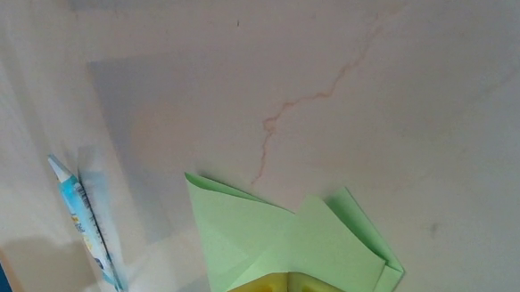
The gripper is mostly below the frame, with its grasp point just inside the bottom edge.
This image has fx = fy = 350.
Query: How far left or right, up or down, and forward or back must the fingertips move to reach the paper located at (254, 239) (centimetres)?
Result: left 1.0, up 0.6, forward 1.4
